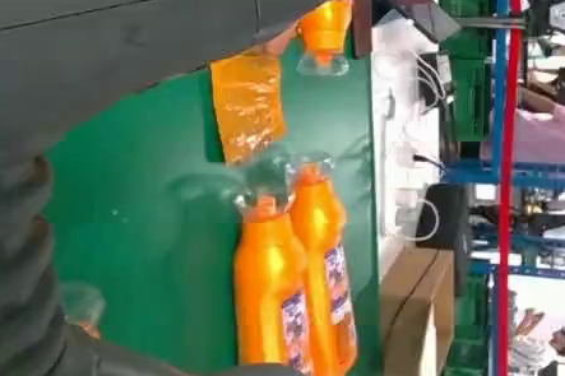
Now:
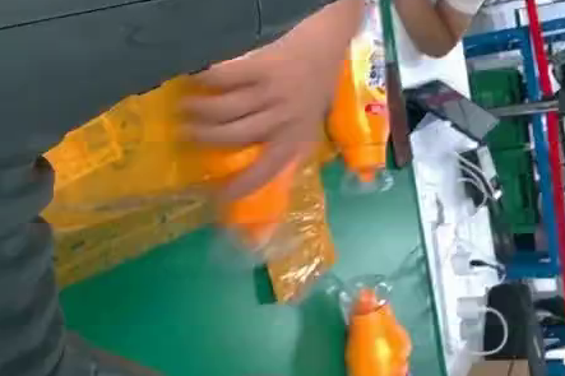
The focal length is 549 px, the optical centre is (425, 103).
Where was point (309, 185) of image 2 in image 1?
[266, 59]
